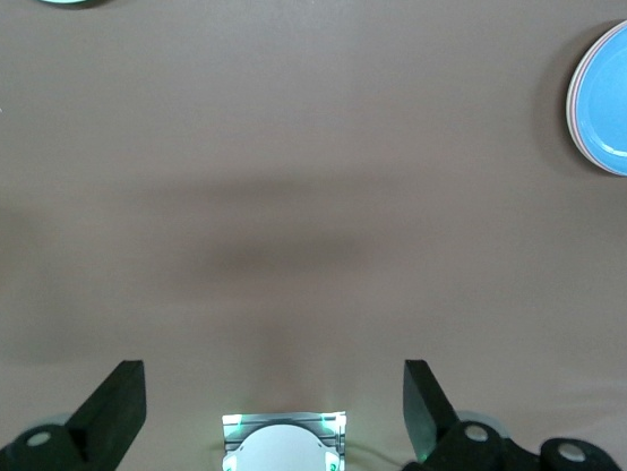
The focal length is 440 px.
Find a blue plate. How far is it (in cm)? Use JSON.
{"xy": [618, 108], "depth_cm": 56.6}
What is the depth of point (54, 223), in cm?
58.2
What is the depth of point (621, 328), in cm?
67.3
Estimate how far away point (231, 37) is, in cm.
52.7
